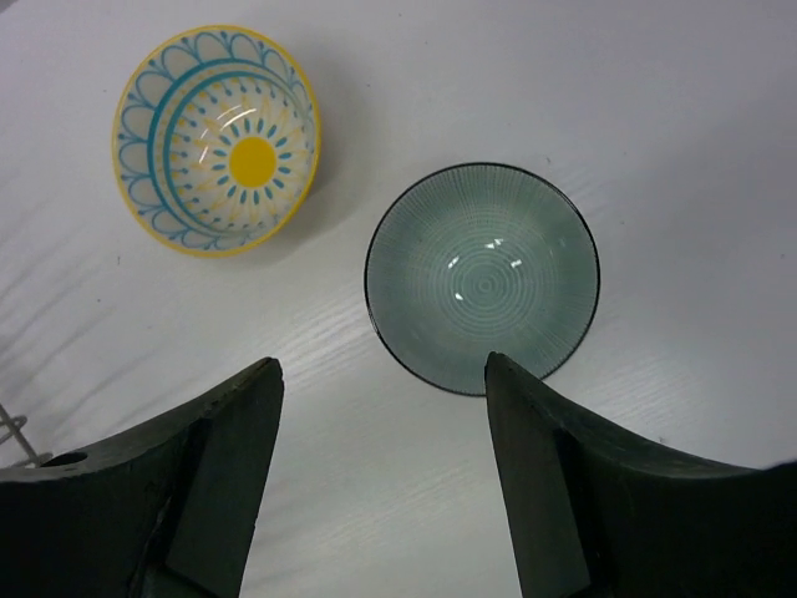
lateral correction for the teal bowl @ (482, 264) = right
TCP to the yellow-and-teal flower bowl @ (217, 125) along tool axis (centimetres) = 19.6
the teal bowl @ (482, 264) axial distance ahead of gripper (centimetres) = 10.9
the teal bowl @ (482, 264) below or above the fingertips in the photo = above
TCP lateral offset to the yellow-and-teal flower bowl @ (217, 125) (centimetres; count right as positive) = -10.7
